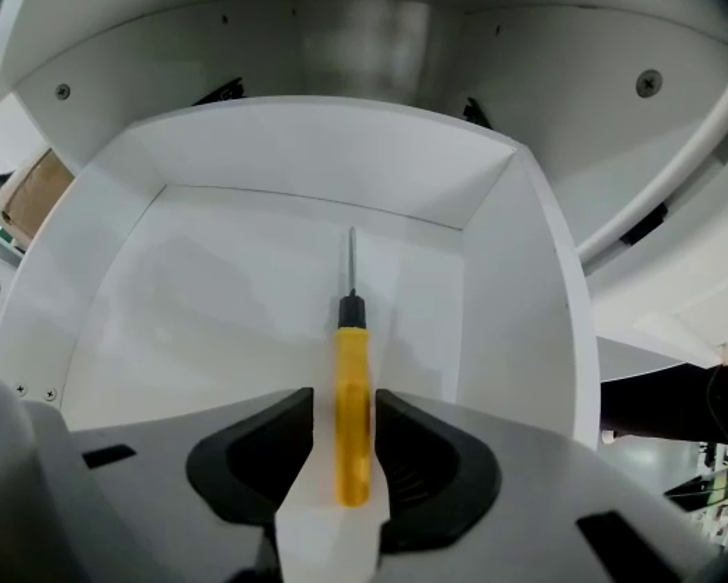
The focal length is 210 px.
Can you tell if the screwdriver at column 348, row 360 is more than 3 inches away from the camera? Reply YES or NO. YES
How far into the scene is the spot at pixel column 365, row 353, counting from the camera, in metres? 0.114 metres
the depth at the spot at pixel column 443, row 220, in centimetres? 16.8 centimetres
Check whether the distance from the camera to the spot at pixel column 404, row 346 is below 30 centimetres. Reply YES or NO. YES
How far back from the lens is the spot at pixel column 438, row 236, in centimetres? 16.8 centimetres
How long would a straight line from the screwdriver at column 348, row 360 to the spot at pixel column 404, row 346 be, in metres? 0.045 metres
